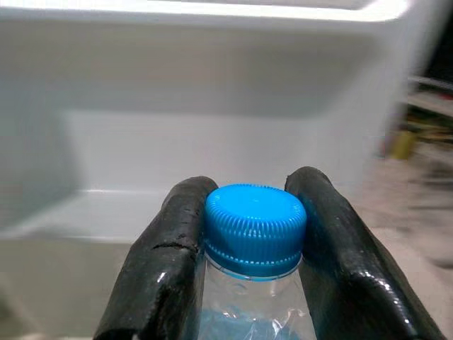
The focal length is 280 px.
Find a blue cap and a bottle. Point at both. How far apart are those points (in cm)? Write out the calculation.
Blue cap: at (255, 222), depth ≈ 6.9 cm
Bottle: at (243, 247), depth ≈ 6.9 cm
Difference in the image plane ≈ 0.7 cm
Depth difference = 6.9 - 6.9 = 0.0 cm
Total distance = √(difference in the image plane² + depth difference²) = √(0.7² + 0.0²) = 0.7 cm
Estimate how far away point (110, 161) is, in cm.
30.1
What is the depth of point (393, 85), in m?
0.181
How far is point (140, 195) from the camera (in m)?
0.313
